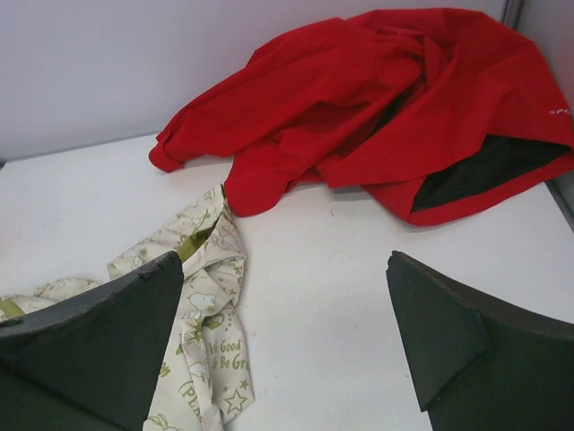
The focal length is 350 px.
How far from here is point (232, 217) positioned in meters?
0.535

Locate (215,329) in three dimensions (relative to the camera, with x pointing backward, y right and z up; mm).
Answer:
(-412, -86, -132)

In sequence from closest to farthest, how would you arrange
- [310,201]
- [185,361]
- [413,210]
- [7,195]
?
[185,361], [413,210], [310,201], [7,195]

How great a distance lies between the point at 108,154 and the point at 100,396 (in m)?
0.791

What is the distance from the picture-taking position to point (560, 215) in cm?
43.0

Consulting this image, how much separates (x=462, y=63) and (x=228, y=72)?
16.51 inches

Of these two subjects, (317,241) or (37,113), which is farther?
(37,113)

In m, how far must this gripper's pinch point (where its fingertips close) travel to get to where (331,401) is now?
0.283

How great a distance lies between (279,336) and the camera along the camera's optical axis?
423 mm

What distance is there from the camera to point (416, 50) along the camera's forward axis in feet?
1.673

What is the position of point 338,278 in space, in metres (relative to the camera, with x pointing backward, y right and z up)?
(-0.451, 0.065, -0.078)

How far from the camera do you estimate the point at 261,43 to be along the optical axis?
642 millimetres

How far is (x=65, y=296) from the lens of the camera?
0.499 metres

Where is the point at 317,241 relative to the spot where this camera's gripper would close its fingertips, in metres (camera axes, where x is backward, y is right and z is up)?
(-0.345, 0.042, -0.016)

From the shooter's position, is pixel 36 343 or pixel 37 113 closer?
pixel 36 343

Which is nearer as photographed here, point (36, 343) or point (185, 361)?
point (36, 343)

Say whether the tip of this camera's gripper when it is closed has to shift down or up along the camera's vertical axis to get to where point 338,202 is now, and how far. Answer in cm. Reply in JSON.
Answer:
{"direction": "up", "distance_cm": 4.1}

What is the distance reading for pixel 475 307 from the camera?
8.7cm

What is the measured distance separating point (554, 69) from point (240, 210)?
50.7cm

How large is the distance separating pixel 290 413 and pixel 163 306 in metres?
0.303

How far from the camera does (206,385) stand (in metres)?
0.353

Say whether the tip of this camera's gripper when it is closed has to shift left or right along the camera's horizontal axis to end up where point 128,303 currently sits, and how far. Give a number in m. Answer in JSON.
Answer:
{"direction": "left", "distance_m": 0.044}

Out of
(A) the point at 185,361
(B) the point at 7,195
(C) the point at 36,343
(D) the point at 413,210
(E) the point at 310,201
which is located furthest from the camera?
(B) the point at 7,195

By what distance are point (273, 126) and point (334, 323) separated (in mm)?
311

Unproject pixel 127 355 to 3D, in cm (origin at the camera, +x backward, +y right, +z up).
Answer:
(-9.9, -4.6, -3.9)

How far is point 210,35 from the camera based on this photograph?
63.1 centimetres

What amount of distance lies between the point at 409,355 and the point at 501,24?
23.44 inches
